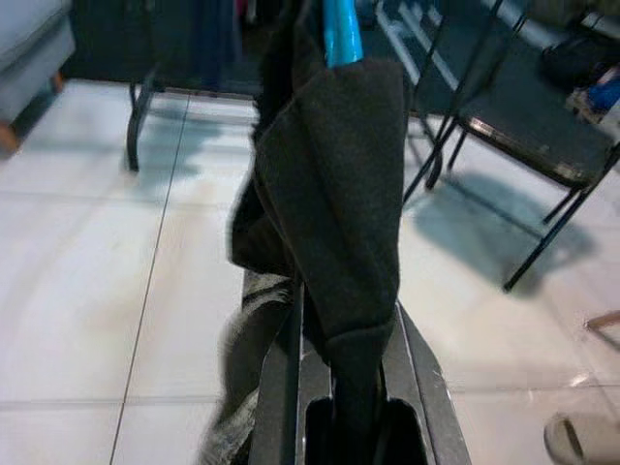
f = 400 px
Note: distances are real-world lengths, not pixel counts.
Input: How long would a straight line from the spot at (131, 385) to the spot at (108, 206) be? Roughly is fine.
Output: Measured in 3D, the distance from the spot at (131, 385) to the spot at (108, 206) is 0.44 metres.
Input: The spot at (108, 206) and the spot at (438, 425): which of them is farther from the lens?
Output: Of the pair the spot at (108, 206) and the spot at (438, 425), the one farther out is the spot at (108, 206).
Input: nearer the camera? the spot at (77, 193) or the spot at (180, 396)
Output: For the spot at (77, 193) versus the spot at (180, 396), closer to the camera is the spot at (180, 396).
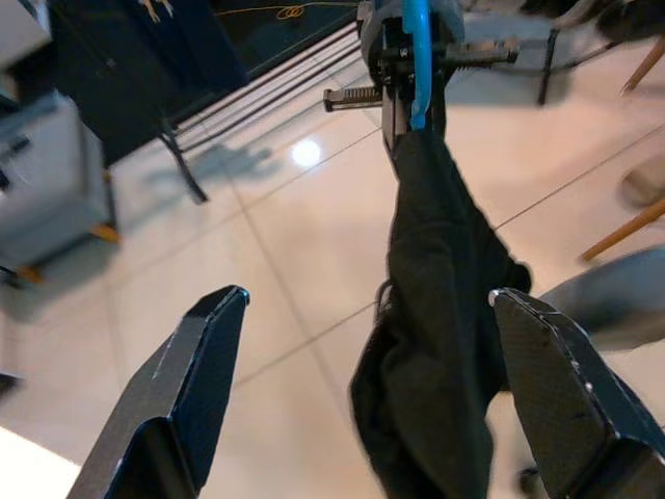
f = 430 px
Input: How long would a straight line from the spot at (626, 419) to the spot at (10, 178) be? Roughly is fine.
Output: Measured in 3D, the distance from the spot at (626, 419) to the spot at (10, 178) is 1.43 metres.
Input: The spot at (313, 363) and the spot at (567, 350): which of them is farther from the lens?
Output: Of the pair the spot at (313, 363) and the spot at (567, 350), the one farther out is the spot at (313, 363).
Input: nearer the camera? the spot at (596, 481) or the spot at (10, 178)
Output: For the spot at (596, 481) versus the spot at (10, 178), closer to the camera is the spot at (596, 481).
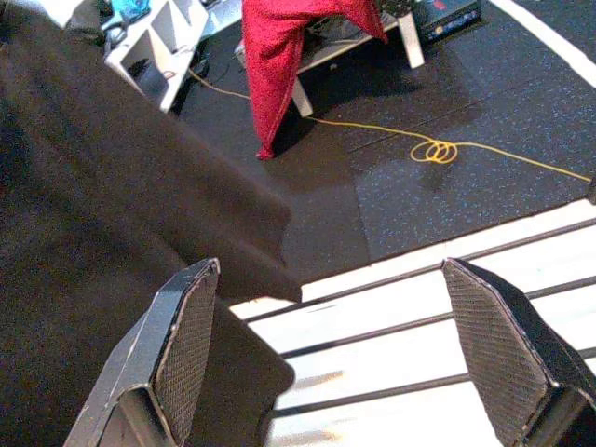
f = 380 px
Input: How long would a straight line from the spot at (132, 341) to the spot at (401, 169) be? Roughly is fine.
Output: Measured in 3D, the distance from the spot at (132, 341) to the spot at (401, 169) is 1.04 metres.
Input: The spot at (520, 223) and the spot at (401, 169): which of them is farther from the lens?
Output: Of the pair the spot at (520, 223) and the spot at (401, 169), the one farther out is the spot at (401, 169).
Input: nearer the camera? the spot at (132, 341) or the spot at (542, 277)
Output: For the spot at (132, 341) versus the spot at (542, 277), closer to the camera is the spot at (132, 341).
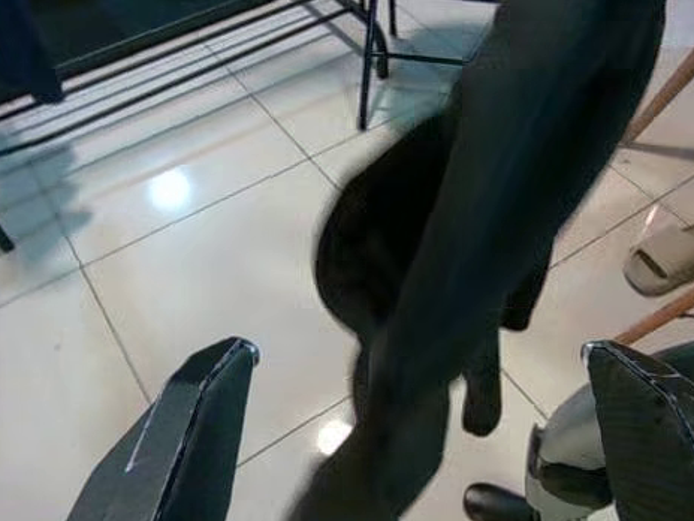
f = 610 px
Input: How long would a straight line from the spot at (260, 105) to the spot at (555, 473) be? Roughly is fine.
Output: Measured in 3D, the distance from the spot at (260, 105) to the spot at (555, 473) is 1.09 metres.
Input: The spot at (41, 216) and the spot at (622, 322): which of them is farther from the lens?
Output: Of the pair the spot at (41, 216) and the spot at (622, 322), the one farther out is the spot at (41, 216).
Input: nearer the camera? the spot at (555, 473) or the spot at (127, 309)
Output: For the spot at (555, 473) versus the spot at (127, 309), closer to the camera is the spot at (555, 473).
